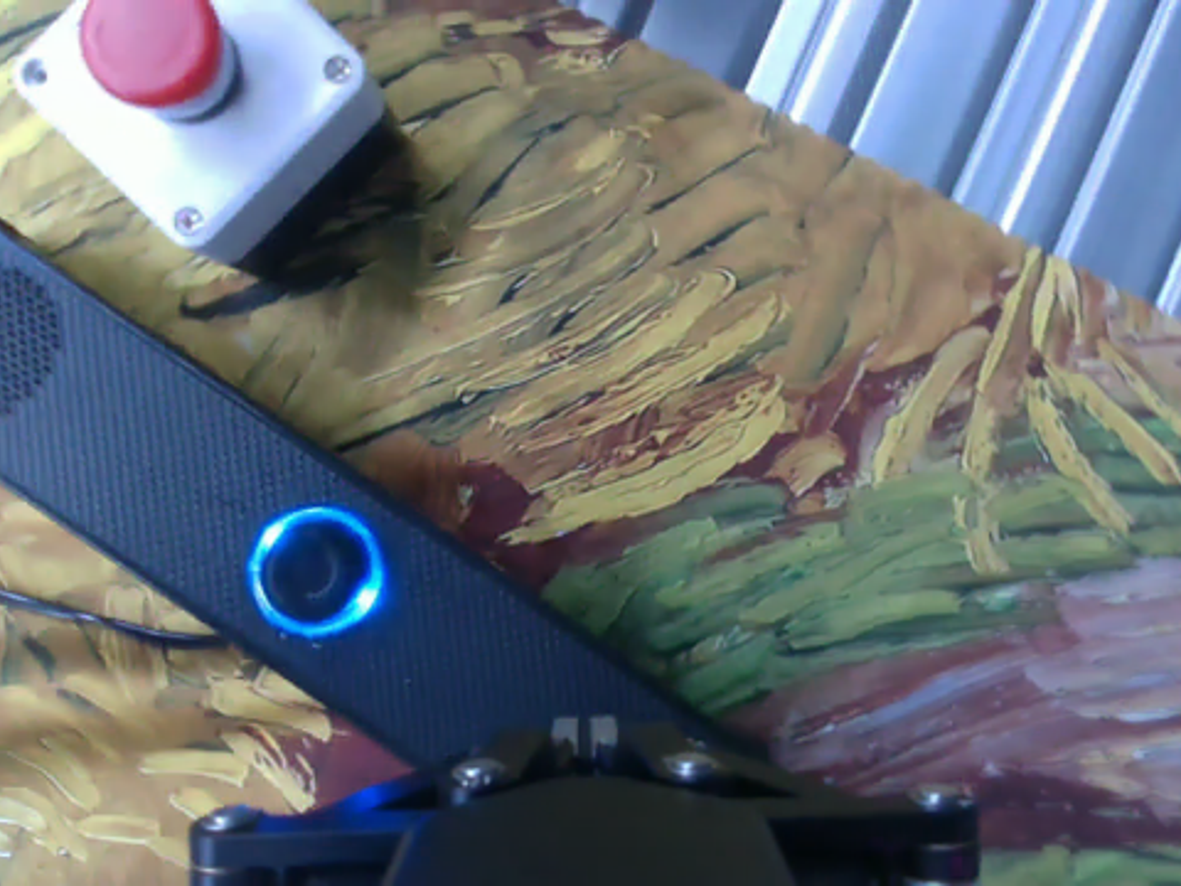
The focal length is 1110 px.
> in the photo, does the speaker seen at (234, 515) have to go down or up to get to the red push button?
up
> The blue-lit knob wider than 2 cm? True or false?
true
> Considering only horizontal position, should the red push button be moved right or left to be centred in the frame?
right
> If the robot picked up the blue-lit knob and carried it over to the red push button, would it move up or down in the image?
up
